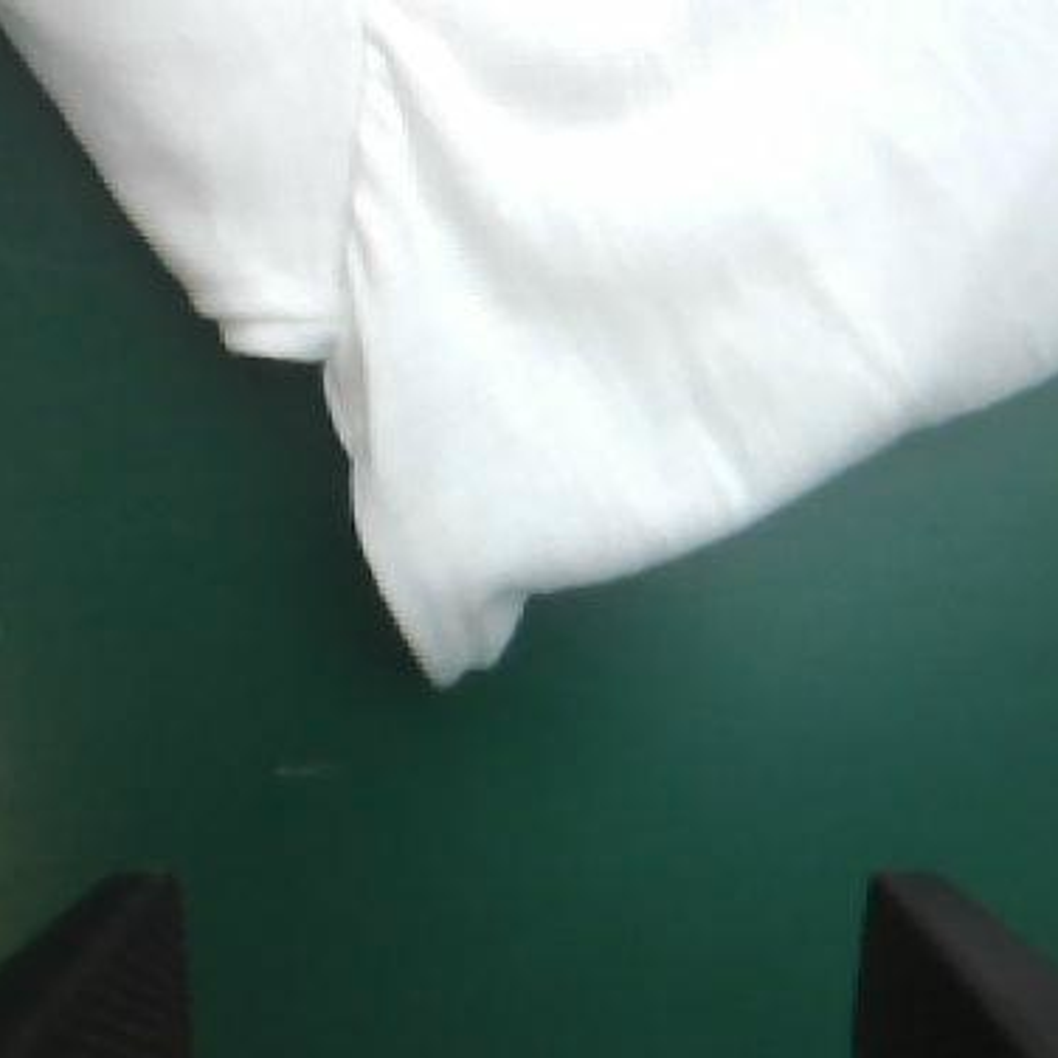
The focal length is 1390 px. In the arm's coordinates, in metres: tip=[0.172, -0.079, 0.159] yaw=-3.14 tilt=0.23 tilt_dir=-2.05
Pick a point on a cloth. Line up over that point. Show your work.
Cloth: at (623, 265)
Where the gripper would land: (466, 730)
Offset right in the picture: about 0.021 m
Offset up in the picture: about 0.065 m
Picture right, in the arm's axes = (cos(yaw), sin(yaw)) = (cos(-3.14), sin(-3.14)) = (-1.000, -0.002)
Picture up, in the arm's axes = (-sin(yaw), cos(yaw)) = (0.002, -1.000)
Move = offset right * picture right + offset up * picture up = 0.021 * (-1.000, -0.002) + 0.065 * (0.002, -1.000) = (-0.021, -0.065) m
New position = tip + move = (0.172, -0.079) + (-0.021, -0.065) = (0.151, -0.144) m
Distance to move = sqrt((-0.021)^2 + (-0.065)^2) = 0.068 m
Lined up before moving (within 0.02 m)? 0.068 >= 0.02, so no
